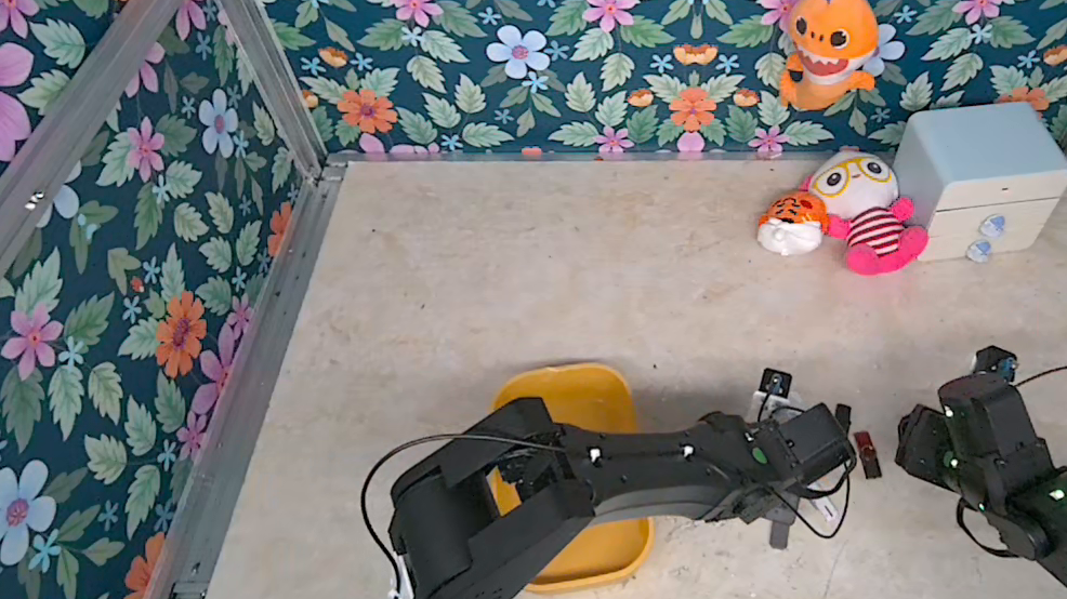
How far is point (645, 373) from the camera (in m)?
0.997
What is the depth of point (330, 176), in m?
1.244
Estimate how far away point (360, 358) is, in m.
1.020
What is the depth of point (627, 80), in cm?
116.4
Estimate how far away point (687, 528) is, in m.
0.874
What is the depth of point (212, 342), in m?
1.026
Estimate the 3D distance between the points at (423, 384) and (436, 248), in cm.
21.5
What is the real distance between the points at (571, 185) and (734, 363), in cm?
38.0
